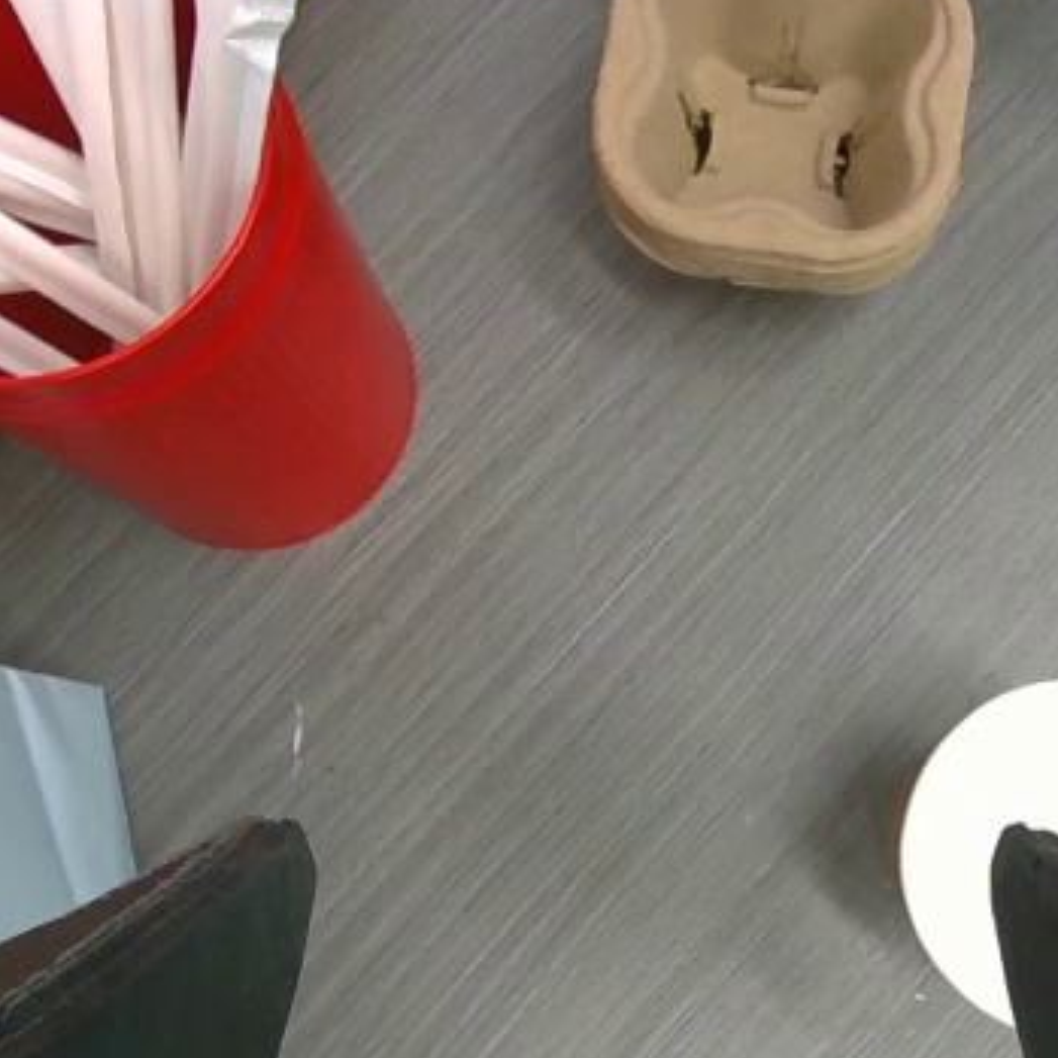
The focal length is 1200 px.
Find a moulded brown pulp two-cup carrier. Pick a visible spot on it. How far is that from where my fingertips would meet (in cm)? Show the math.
Where the fingertips would meet: pixel (648, 846), depth ~ 14.9 cm
Moulded brown pulp two-cup carrier: pixel (783, 104), depth ~ 37.7 cm
Forward = object depth - fingertip depth = 37.7 - 14.9 = 22.8 cm
Right of the fingertips ~ 3.8 cm
Down from the fingertips ~ -20.8 cm
Straight-line distance = sqrt(forward**2 + right**2 + down**2) = sqrt(22.8**2 + 3.8**2 + (-20.8)**2) = 31.1 cm
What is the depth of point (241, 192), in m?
0.247
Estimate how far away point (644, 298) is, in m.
0.396
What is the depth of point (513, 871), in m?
0.380
